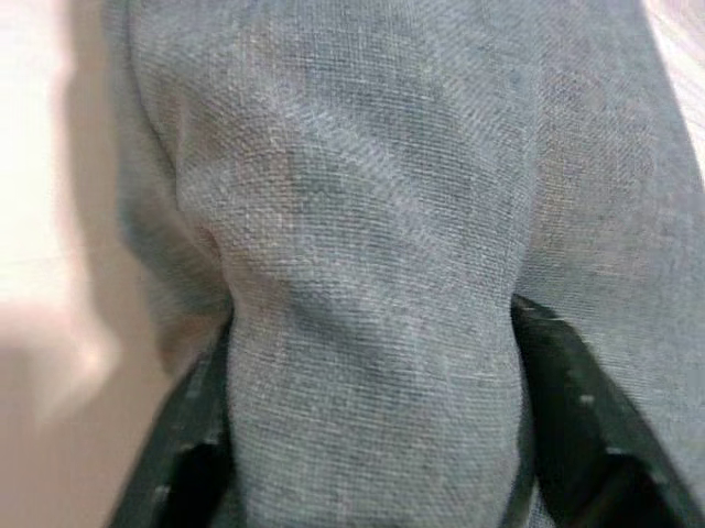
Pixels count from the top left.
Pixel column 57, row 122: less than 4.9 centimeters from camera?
No.
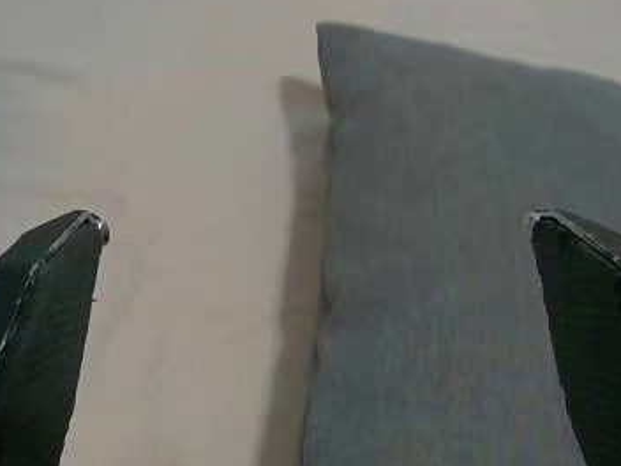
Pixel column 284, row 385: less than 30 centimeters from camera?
No.
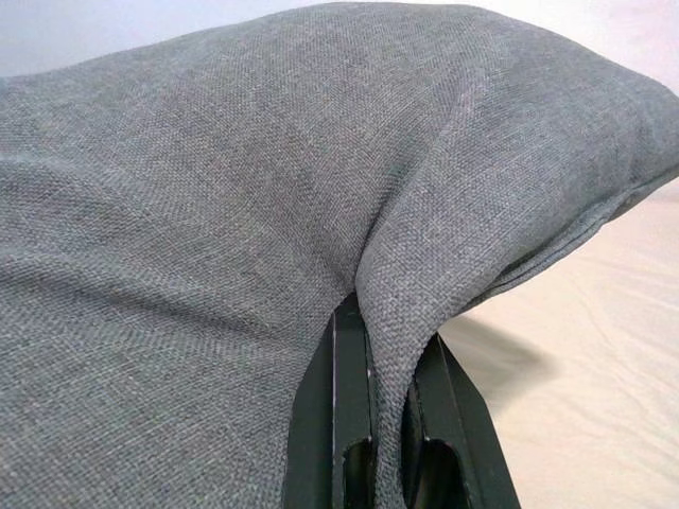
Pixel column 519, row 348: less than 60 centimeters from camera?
Yes.
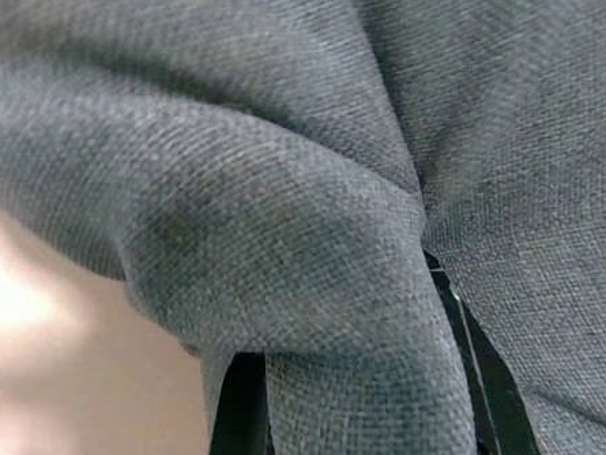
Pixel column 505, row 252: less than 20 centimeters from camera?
Yes.
